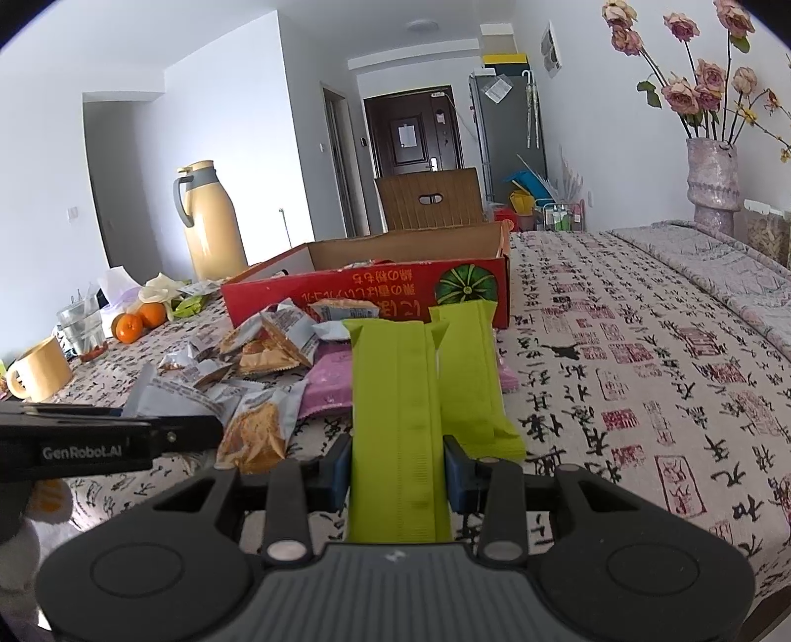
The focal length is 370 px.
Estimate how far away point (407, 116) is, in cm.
410.7
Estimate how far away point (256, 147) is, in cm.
255.2
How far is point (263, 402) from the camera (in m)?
0.244
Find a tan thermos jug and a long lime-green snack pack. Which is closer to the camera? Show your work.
Tan thermos jug: pixel (207, 213), depth: about 73.2 cm
Long lime-green snack pack: pixel (396, 500), depth: about 11.0 cm
Comparison: 11.0 < 73.2
Closer to the camera: long lime-green snack pack
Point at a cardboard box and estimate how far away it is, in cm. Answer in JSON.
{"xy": [446, 263], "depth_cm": 31.7}
